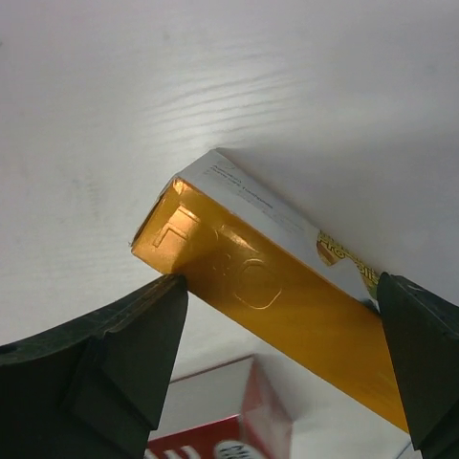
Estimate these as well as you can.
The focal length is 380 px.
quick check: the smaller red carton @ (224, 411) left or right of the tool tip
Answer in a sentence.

With respect to the fingers, the smaller red carton is located on the left.

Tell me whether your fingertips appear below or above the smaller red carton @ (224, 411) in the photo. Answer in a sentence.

In the photo, the fingertips are above the smaller red carton @ (224, 411).

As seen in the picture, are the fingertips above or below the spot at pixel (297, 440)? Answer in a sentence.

In the picture, the fingertips are above the spot at pixel (297, 440).

